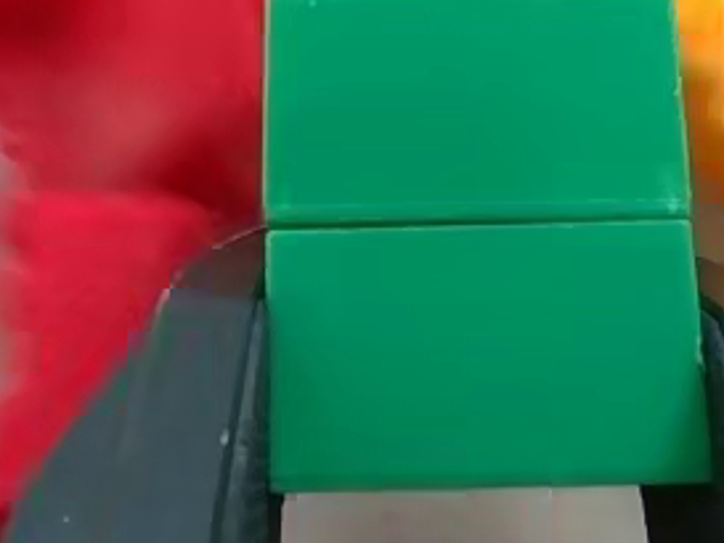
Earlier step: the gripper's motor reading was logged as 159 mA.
Quick one: pixel (717, 41) or pixel (515, 226), which is farther out from the camera?
pixel (717, 41)

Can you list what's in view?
Green blocks, red material, dark gripper parts, a pale surface and something orange.

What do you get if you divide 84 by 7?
Dividing 84 by 7 gives 12.

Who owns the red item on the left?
The photo can't tell me that.

Under 200 millimetres from the camera, the spot at (481, 223)? Return a boolean.
true

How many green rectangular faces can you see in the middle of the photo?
There are two green rectangular faces.

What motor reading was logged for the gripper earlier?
The gripper's motor reading was logged as 159 mA.

